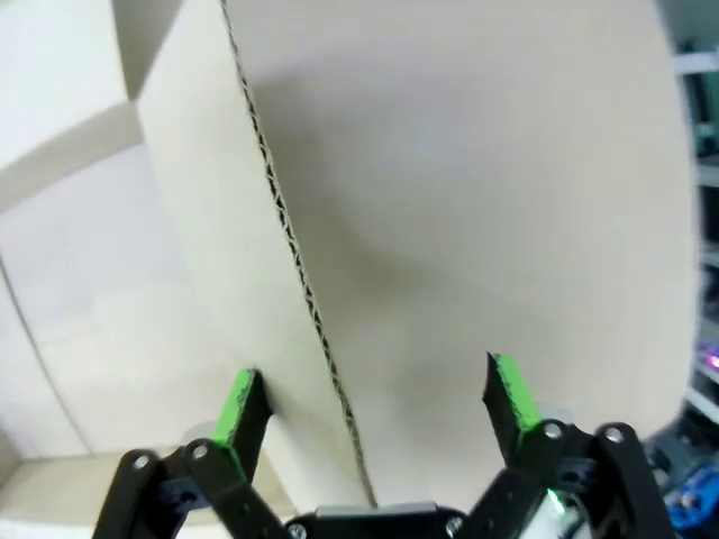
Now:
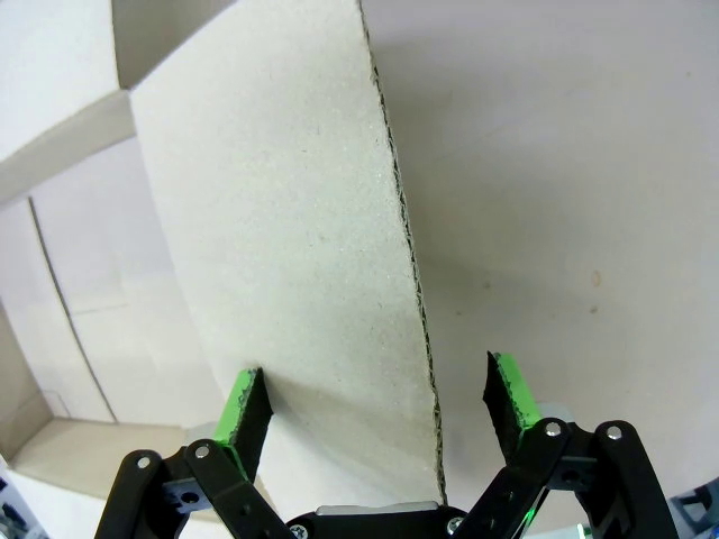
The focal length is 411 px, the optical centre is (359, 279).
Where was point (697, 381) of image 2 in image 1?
[632, 333]
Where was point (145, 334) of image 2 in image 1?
[119, 354]
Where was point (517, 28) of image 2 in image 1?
[447, 48]
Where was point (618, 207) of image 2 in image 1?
[541, 189]
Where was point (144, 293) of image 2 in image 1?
[117, 313]
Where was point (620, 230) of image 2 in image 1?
[545, 209]
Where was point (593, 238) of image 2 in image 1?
[523, 218]
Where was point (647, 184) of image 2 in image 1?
[564, 168]
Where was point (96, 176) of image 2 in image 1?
[63, 200]
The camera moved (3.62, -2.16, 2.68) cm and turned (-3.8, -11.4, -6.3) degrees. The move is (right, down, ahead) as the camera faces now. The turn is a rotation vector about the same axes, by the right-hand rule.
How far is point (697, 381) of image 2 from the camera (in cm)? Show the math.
In image 1: (632, 333)
Lens distortion: too large to triangulate
Depth: about 25.6 cm
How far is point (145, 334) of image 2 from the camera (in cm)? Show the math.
In image 1: (119, 354)
Lens distortion: too large to triangulate
Depth: about 30.1 cm
